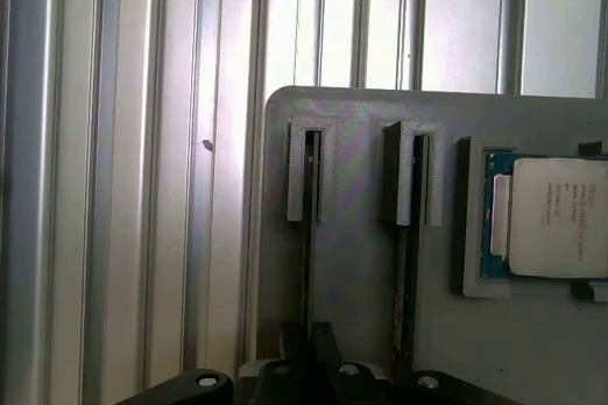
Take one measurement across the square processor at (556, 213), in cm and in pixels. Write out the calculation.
True size ≈ 4.2 cm
Endpoints: (554, 277), (559, 157)
Size in the image = √((559 - 554)² + (277 - 157)²) = 120 px
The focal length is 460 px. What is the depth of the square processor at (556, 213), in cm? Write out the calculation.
Depth = focal length × true size / size in the image = 460 × 4.2 / 120 = 16.1 cm
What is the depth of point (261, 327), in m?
0.178
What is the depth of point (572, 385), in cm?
17.4
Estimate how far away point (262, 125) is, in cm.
18.2
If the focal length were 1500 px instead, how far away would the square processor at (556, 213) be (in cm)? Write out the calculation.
Depth = focal length × true size / size in the image = 1500 × 4.2 / 120 = 52.5 cm
